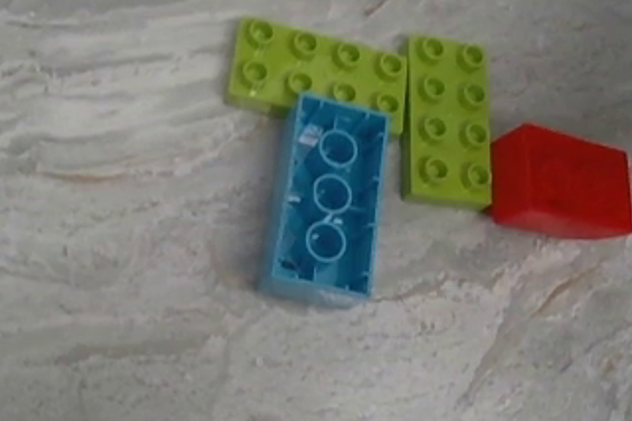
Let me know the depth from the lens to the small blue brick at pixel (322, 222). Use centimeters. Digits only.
24.2
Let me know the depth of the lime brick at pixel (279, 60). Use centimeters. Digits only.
27.1
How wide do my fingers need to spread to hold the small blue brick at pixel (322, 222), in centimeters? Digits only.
3.4
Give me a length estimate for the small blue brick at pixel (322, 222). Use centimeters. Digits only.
6.7
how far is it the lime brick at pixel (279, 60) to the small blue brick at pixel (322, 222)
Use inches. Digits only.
2.6
